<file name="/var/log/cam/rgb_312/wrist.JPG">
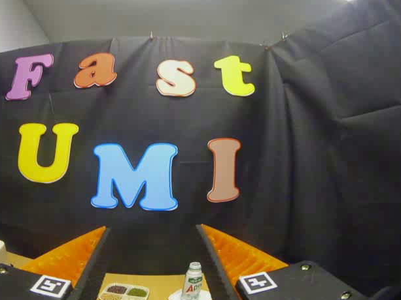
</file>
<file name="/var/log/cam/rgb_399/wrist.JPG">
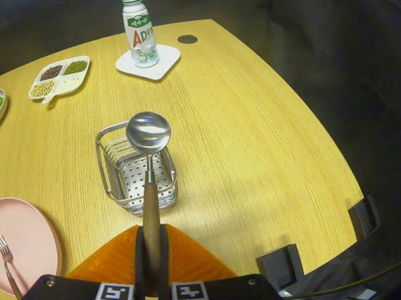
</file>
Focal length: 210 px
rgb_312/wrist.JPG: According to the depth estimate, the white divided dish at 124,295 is 500 mm from the camera.
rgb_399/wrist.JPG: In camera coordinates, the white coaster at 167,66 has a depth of 433 mm.
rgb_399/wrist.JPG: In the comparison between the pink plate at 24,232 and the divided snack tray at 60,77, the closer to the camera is the pink plate.
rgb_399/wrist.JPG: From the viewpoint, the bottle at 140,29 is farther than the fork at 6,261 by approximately 166 mm.
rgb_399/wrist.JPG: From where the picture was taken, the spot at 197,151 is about 322 mm away.
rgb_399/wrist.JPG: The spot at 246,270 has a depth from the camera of 227 mm.
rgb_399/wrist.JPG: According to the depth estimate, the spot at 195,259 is 98 mm from the camera.
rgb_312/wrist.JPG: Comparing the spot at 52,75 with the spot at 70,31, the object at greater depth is the spot at 70,31.
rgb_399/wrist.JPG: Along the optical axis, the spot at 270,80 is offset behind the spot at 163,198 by 180 mm.
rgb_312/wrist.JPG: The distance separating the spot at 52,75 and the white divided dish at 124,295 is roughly 1068 mm.
